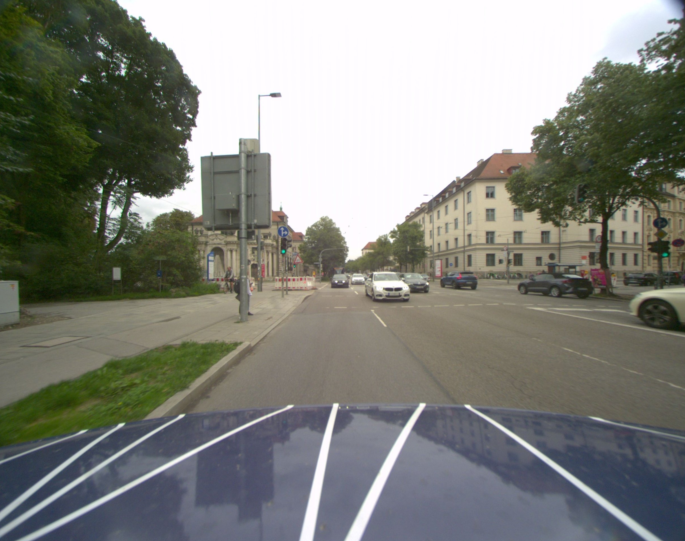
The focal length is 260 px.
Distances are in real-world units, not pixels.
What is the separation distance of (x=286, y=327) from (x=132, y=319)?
5341 mm

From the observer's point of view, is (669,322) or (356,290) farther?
(356,290)

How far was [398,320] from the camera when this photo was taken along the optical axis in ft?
27.7

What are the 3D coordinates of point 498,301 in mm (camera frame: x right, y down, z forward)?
(7769, 1574, 13053)

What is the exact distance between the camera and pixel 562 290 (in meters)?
15.2

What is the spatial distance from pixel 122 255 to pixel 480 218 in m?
50.9

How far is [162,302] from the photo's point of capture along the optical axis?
491 inches

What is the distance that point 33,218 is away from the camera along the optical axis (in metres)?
17.8

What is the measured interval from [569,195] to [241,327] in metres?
18.3

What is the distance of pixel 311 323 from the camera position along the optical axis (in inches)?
324

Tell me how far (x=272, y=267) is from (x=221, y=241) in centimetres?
1034

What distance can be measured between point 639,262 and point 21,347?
261 feet

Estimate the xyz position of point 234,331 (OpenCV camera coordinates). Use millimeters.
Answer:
(-2993, 1695, 6946)

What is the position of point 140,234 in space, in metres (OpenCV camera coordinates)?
(-12.48, -2.18, 15.52)

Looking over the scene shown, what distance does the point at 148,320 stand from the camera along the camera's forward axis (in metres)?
8.19

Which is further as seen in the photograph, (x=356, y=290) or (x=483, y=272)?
(x=483, y=272)

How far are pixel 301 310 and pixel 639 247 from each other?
7250 cm

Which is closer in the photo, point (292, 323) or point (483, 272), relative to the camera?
point (292, 323)

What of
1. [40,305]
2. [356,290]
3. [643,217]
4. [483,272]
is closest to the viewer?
[40,305]

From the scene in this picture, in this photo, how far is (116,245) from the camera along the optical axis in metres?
16.2

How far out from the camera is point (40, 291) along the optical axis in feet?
43.8

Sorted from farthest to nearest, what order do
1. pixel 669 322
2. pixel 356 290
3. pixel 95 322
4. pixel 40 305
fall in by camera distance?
pixel 356 290 > pixel 40 305 > pixel 95 322 > pixel 669 322

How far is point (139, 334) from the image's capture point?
651 cm
